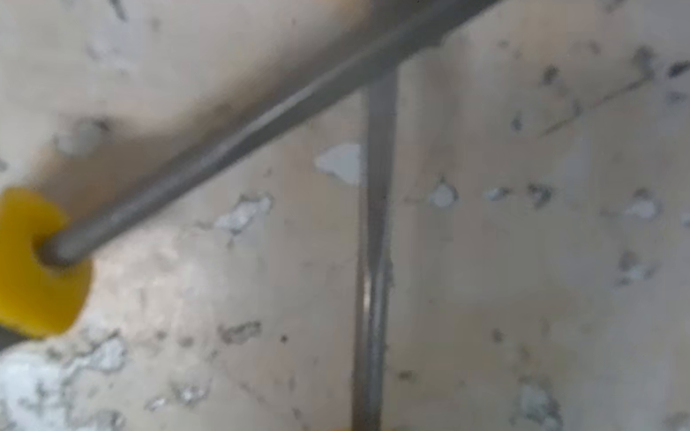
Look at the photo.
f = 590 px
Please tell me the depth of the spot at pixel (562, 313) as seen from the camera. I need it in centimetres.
About 8.4cm
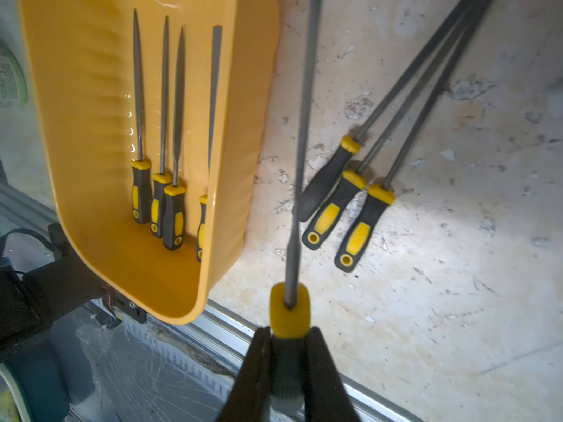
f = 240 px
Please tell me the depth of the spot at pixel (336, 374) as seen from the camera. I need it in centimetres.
About 7.1cm
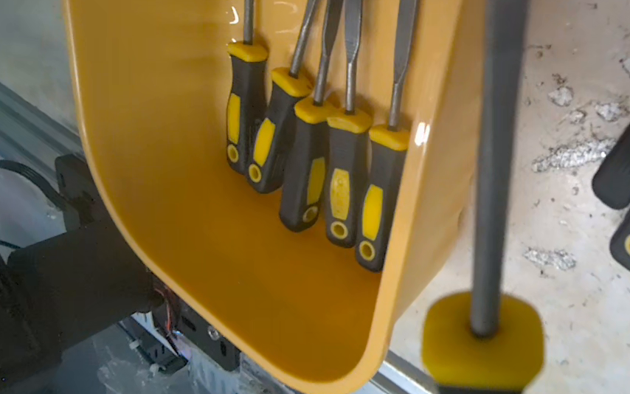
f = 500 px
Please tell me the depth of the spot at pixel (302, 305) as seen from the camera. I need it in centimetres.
About 21.2cm
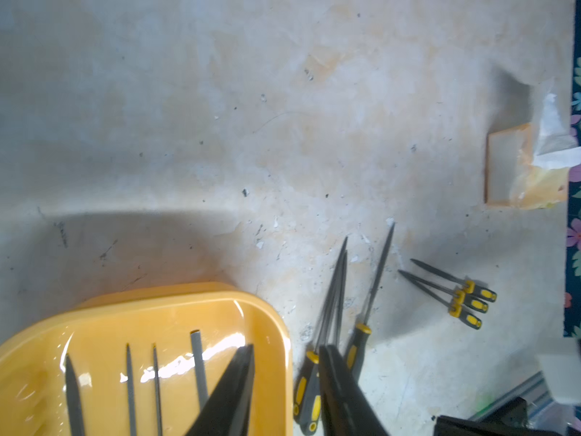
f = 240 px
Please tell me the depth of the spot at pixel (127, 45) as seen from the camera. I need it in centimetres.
About 18.2cm
